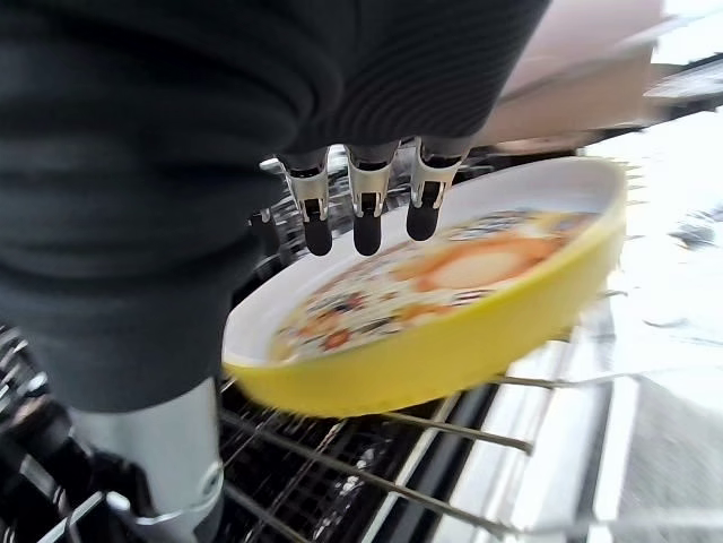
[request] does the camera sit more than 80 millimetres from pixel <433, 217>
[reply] Yes.
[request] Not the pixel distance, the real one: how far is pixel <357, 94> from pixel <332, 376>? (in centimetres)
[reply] 8.9
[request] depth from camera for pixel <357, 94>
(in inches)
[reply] 2.8
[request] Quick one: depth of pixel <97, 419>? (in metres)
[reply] 0.075
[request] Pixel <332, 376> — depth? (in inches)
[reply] 5.0
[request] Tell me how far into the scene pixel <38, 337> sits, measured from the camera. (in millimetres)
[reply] 62
